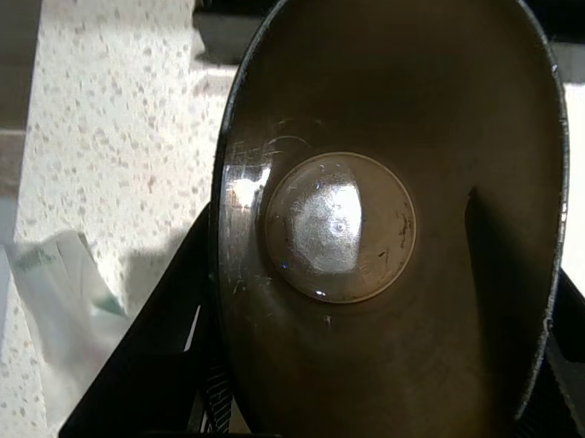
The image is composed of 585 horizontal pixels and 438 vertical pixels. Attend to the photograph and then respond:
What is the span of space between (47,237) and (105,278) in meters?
0.039

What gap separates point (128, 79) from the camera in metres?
0.280

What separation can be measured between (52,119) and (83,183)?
1.63 inches

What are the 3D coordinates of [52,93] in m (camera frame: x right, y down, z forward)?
(-0.134, -0.070, 0.279)

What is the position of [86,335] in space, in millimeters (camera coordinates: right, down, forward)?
(-101, 58, 242)

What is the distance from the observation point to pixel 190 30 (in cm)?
28.5

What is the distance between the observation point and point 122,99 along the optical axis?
0.912 feet

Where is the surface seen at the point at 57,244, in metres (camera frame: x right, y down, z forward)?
(-0.113, 0.013, 0.238)

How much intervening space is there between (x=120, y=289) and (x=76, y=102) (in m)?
0.109

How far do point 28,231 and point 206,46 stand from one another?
13.7 cm

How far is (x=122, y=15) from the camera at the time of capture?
287mm

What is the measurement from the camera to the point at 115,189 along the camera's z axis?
0.883 ft

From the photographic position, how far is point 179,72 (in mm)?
281

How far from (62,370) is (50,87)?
155 millimetres

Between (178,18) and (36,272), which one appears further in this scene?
(178,18)

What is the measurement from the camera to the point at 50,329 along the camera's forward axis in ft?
0.814

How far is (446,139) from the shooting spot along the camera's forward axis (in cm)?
9.0

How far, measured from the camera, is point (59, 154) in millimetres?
273

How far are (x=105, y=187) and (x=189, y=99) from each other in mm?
67
